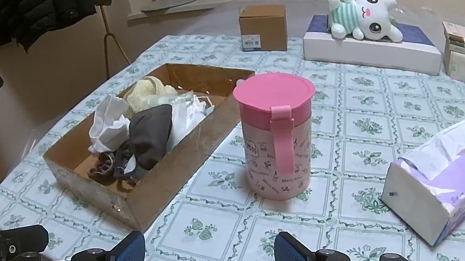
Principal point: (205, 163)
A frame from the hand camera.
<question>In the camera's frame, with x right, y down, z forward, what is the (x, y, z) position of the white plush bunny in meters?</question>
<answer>(0.362, -0.353, 0.565)</answer>
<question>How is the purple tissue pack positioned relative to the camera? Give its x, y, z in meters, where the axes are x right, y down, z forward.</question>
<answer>(0.233, 0.042, 0.242)</answer>
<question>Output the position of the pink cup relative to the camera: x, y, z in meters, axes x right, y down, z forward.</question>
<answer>(0.068, -0.066, 0.300)</answer>
